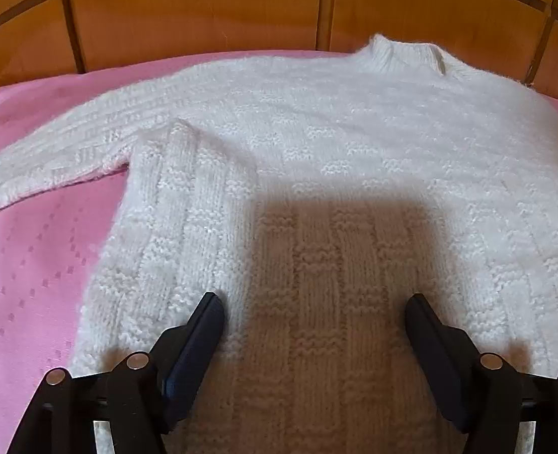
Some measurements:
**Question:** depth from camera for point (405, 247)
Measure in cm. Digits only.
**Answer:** 13.1

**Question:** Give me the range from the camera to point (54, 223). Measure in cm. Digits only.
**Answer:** 15.3

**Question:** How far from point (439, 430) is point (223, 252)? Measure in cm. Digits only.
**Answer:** 11.0

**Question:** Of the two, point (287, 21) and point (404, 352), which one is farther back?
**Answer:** point (287, 21)

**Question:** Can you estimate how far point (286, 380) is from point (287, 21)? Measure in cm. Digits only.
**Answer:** 44.6

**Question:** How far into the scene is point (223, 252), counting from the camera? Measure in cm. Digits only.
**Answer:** 12.9

